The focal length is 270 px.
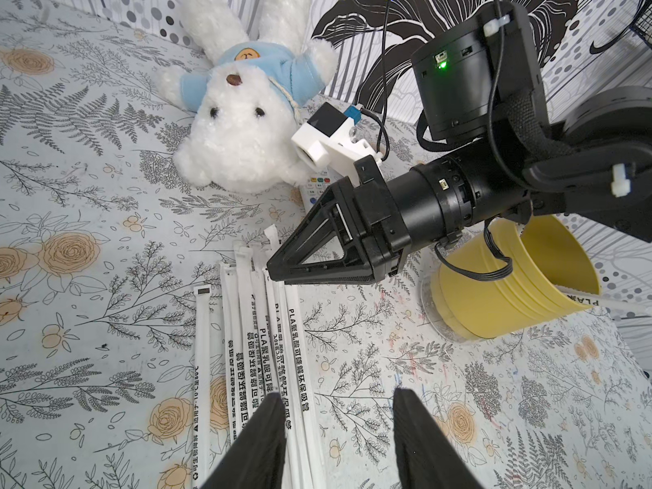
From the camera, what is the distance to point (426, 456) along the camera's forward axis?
6.4 cm

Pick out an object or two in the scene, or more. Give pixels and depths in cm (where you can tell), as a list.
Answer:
- yellow storage container [503, 288]: 26.8 cm
- remote [316, 186]

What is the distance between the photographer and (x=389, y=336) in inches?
12.93

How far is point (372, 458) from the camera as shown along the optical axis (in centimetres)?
25.8

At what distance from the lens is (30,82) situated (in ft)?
1.02

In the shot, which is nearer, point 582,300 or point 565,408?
point 582,300

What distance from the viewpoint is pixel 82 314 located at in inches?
9.10

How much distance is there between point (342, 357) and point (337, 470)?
0.299 ft

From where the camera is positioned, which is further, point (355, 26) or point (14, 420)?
point (355, 26)

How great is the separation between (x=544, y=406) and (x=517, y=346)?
76mm

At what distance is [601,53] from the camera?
1.845ft

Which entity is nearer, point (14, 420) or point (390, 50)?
point (14, 420)

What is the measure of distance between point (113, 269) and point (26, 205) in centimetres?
9.1

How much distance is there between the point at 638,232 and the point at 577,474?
0.36 meters

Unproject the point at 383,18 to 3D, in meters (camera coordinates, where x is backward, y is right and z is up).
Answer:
(-0.473, 0.100, 0.364)

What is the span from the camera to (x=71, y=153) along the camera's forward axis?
29.1cm

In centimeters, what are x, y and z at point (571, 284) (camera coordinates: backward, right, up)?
(-29.3, 27.1, -4.1)

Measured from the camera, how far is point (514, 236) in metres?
0.25
